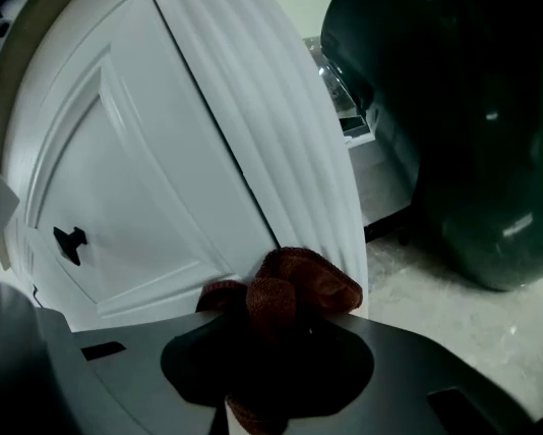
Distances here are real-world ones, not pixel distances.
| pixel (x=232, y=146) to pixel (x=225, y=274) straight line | 3in |
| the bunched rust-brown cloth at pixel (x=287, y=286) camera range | 3in |
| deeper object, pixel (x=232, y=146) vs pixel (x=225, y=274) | Pixel (x=225, y=274) |
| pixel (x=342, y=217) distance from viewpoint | 3in |
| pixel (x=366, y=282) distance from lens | 4in |
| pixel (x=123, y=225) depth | 3in |
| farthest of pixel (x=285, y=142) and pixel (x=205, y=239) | Pixel (x=205, y=239) |
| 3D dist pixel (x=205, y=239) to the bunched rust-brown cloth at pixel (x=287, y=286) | 2in |
